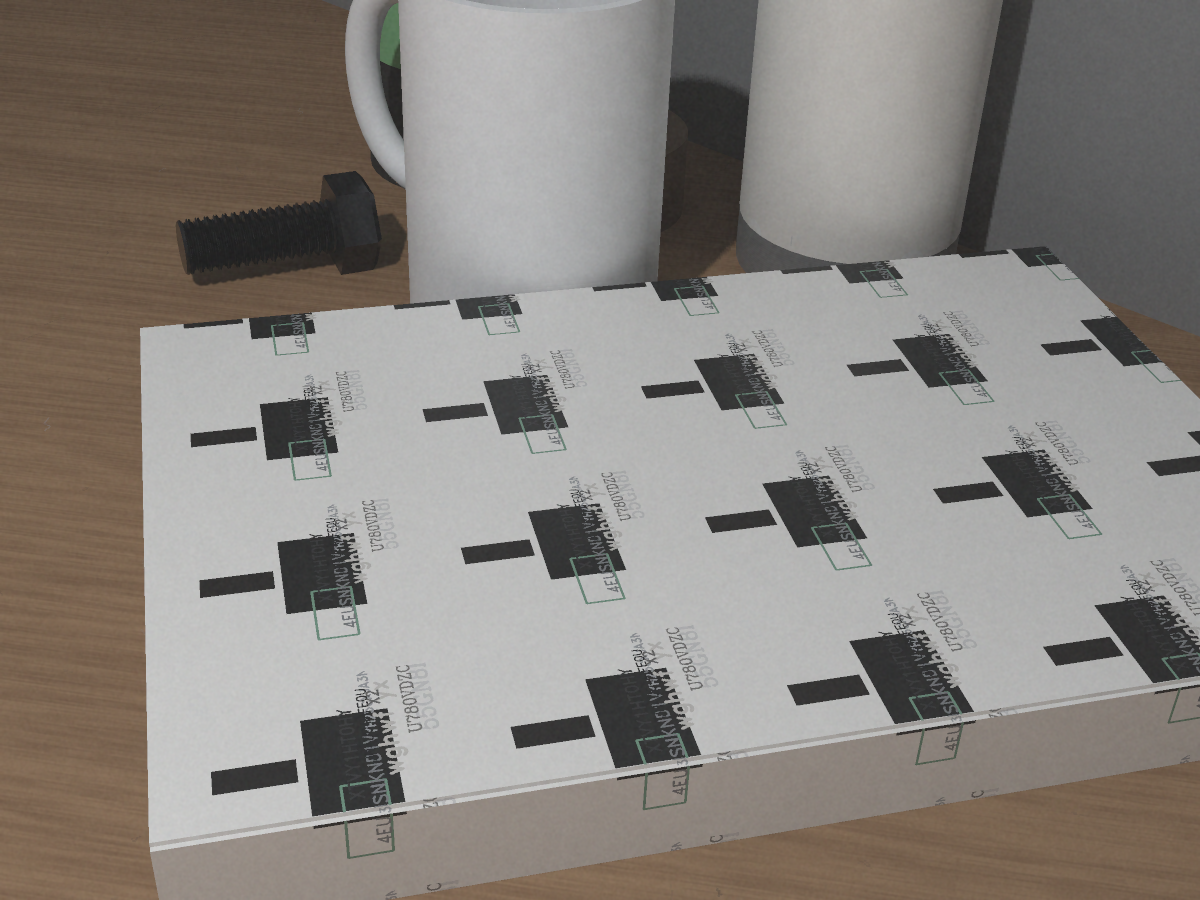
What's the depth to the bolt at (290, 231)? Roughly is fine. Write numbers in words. Forty-five centimetres
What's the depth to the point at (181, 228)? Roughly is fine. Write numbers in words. Forty-three centimetres
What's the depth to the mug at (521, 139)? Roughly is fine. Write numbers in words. Thirty-eight centimetres
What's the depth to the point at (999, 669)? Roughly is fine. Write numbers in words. Twenty-nine centimetres
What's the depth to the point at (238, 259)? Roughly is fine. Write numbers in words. Forty-four centimetres
